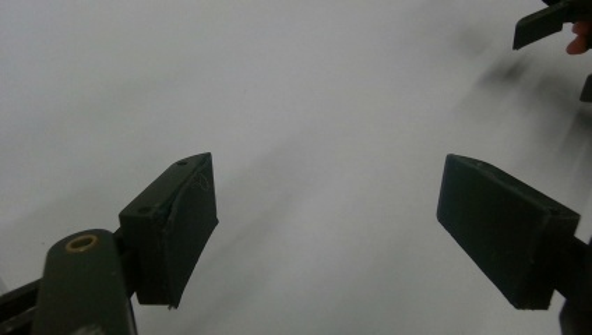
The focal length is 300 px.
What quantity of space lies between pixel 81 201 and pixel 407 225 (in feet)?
0.591

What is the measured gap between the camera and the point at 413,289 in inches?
6.78

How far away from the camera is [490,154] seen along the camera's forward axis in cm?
24.2

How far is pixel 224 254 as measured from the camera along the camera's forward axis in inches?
6.02

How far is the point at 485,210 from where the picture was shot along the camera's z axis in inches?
3.28

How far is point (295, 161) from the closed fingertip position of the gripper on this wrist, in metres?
0.078

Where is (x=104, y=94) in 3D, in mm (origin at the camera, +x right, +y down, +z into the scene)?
(-110, -42, 173)

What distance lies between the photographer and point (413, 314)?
0.544 feet

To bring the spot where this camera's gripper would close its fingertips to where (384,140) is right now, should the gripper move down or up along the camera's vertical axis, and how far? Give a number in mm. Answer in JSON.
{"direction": "up", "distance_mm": 22}

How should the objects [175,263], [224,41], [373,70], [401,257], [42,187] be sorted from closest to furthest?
[175,263] → [42,187] → [401,257] → [224,41] → [373,70]

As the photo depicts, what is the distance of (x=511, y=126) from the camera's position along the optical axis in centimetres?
26.5

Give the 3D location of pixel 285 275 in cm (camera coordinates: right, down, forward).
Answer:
(-0.6, 5.6, 15.6)

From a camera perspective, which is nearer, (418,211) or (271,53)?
(418,211)

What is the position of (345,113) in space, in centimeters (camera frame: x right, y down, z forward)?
(3.5, -3.9, 21.7)

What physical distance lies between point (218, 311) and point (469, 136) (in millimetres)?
225

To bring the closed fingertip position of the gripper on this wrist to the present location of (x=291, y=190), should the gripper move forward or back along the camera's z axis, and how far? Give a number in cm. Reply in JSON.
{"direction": "forward", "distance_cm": 6.7}

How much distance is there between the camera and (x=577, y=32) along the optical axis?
10.27 inches

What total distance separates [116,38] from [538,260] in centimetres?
23.4

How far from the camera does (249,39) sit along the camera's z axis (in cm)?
22.3

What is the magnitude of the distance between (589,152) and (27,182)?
0.422m

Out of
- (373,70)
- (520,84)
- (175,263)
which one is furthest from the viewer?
(520,84)

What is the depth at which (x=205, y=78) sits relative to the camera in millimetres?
197

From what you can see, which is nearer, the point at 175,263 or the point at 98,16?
the point at 175,263

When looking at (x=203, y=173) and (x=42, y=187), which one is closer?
(x=203, y=173)

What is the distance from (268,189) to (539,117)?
0.273 meters

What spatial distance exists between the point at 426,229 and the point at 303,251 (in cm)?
8.4

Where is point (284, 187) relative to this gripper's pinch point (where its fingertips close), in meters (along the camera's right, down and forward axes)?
(-0.017, 0.010, 0.067)
